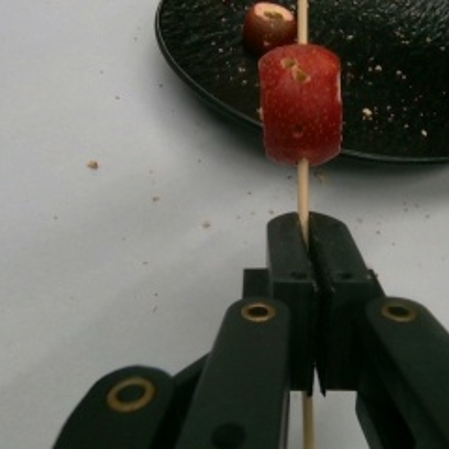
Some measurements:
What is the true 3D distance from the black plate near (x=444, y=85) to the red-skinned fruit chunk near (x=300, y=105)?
6.8 in
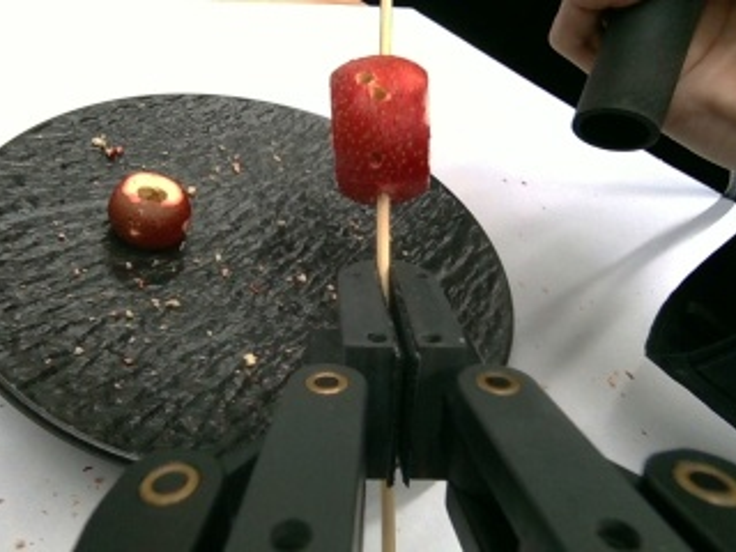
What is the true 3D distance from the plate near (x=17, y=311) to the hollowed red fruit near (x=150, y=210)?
2.2 in
